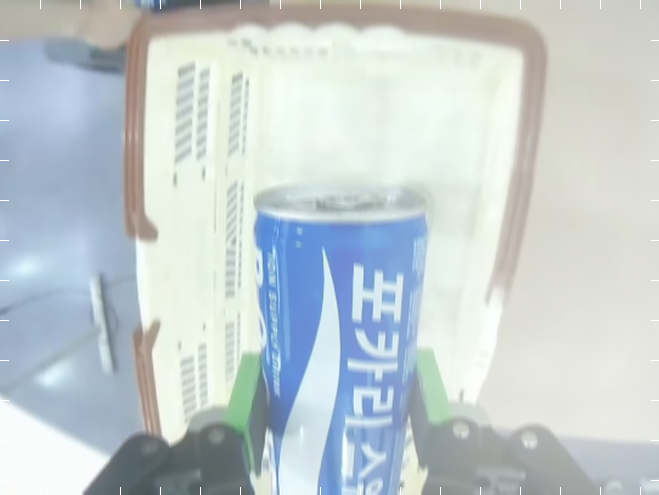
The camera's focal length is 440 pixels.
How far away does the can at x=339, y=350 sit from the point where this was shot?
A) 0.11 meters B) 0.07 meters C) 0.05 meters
A)
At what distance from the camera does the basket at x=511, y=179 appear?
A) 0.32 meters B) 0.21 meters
B)
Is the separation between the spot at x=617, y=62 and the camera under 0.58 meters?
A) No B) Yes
B)
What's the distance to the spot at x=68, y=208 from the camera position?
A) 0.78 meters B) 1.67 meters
B)
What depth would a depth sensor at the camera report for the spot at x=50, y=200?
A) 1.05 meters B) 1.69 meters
B)
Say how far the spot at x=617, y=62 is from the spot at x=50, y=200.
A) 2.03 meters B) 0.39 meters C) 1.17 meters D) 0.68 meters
A)
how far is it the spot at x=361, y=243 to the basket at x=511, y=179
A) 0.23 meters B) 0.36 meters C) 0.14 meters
C)
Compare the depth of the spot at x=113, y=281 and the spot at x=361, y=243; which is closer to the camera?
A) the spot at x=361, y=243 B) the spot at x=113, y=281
A)
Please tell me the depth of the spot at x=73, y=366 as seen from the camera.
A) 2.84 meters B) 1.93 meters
B)
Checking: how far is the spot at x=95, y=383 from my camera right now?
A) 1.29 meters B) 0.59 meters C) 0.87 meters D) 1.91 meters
D)
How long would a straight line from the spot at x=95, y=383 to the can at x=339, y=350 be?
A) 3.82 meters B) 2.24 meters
B)
